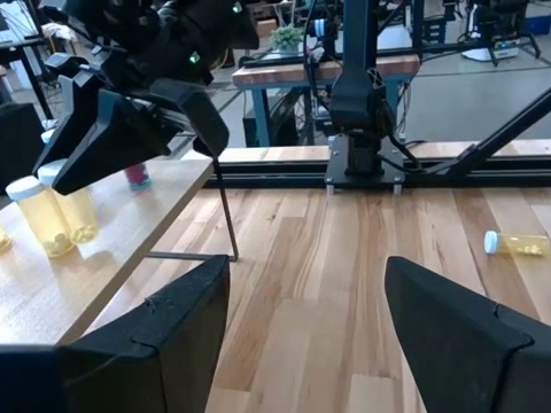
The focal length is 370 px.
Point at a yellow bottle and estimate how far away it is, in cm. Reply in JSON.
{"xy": [499, 242], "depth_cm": 44.0}
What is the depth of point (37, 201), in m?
0.271
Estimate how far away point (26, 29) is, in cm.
351.1
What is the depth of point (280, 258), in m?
0.485
